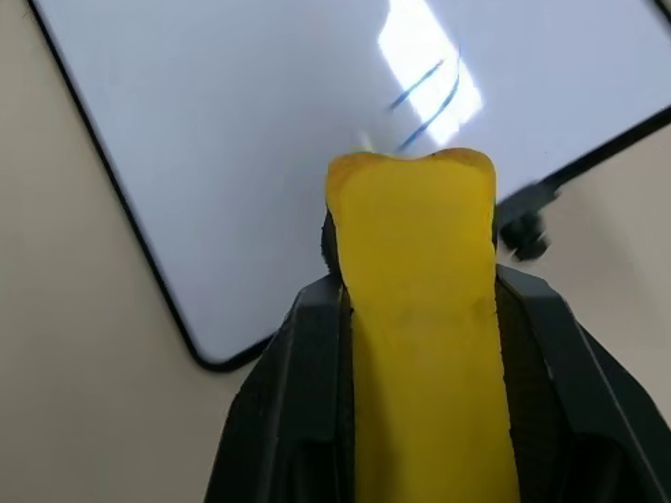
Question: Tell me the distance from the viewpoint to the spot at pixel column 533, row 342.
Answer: 71 millimetres

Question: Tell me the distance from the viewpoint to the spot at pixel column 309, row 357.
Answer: 70 millimetres

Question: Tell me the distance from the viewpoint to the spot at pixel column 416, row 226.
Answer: 88 millimetres

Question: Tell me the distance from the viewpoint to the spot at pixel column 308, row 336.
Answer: 74 millimetres

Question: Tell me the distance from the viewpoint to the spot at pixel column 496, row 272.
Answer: 90 millimetres

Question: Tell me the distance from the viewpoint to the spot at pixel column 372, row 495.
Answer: 76 millimetres

